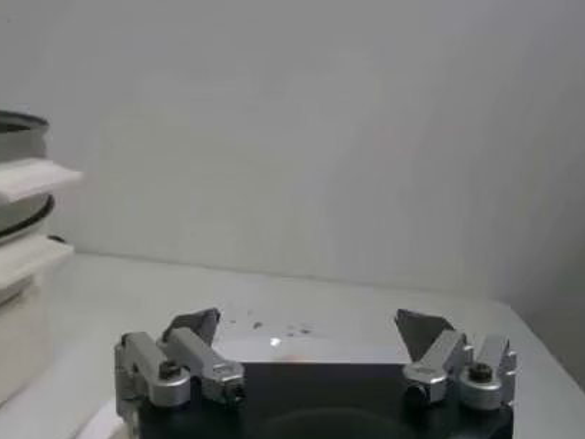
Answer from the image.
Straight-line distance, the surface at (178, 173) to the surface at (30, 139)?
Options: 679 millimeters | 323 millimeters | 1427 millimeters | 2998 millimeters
323 millimeters
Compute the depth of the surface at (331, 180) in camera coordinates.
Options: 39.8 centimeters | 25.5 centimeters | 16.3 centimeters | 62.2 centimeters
62.2 centimeters
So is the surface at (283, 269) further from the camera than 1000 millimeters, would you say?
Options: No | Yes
No
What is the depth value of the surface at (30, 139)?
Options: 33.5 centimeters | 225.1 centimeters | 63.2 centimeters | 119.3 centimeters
33.5 centimeters
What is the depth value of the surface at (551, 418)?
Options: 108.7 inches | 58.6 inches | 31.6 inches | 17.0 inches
17.0 inches
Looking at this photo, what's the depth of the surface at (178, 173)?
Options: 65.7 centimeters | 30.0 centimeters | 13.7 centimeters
65.7 centimeters
